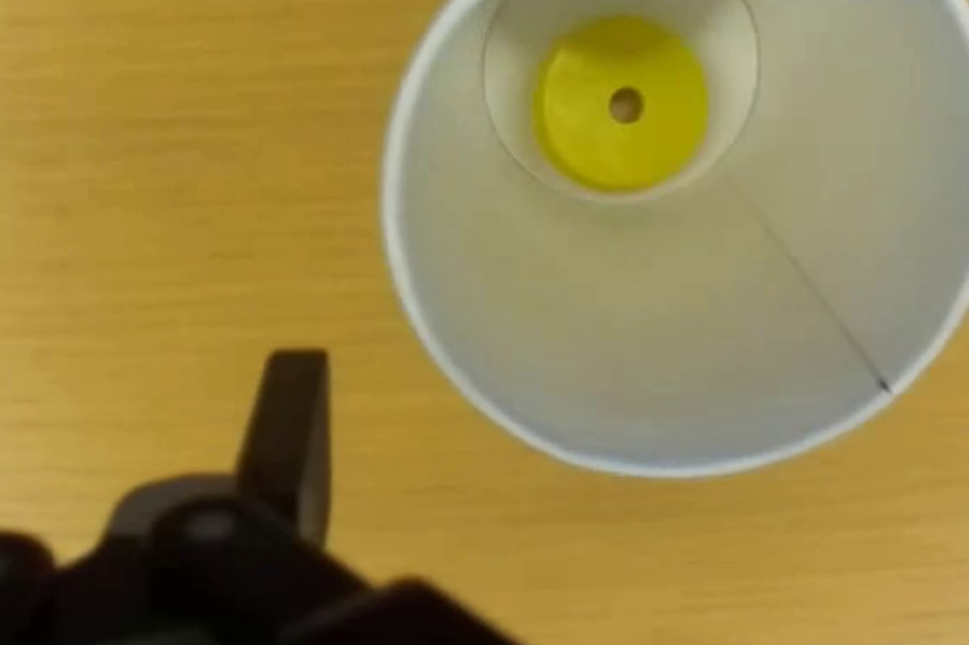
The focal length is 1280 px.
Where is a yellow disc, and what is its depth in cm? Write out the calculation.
Position in the image: (627, 153)
Opposite edges: (620, 14), (620, 193)
Size in pixels = 193 - 14 = 179 px
Physical size ≈ 3.9 cm
Distance from the camera = focal length * physical size / size in pixels = 1280 * 3.9 / 179 = 27.9 cm
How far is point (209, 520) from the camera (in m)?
0.114
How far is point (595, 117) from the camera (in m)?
0.281
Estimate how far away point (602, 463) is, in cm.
19.2
